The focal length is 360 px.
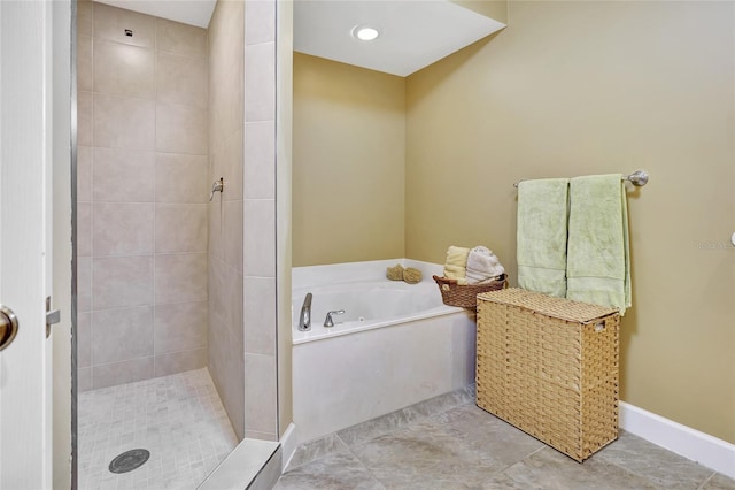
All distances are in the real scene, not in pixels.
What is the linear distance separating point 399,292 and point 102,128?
7.22 feet

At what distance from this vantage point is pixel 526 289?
80.7 inches

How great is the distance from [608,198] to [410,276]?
61.4 inches

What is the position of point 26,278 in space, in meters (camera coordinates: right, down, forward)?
(-0.44, 0.04, 0.47)

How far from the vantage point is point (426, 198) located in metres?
3.01

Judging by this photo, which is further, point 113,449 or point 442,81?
point 442,81

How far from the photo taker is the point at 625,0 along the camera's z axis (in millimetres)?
1710

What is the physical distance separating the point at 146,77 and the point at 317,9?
114 centimetres

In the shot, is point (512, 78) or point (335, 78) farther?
point (335, 78)

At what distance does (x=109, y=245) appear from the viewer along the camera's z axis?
2.21 metres

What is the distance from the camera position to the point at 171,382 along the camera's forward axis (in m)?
2.28

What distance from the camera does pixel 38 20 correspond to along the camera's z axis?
49 cm

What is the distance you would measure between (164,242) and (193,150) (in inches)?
24.9

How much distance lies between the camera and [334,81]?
9.25 feet

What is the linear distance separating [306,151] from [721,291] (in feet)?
8.05

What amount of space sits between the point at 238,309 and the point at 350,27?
1.88 metres

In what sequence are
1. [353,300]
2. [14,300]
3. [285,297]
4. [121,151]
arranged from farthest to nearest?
[353,300], [121,151], [285,297], [14,300]

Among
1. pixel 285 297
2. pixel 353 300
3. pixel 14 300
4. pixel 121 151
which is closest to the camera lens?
pixel 14 300

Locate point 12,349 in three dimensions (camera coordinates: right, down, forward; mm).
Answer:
(-453, 132, 462)

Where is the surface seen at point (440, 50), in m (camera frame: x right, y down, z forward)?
(0.53, -1.40, 2.62)

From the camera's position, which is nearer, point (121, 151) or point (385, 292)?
point (121, 151)

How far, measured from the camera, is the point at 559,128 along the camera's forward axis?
6.62 ft

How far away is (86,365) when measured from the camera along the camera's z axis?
84.9 inches
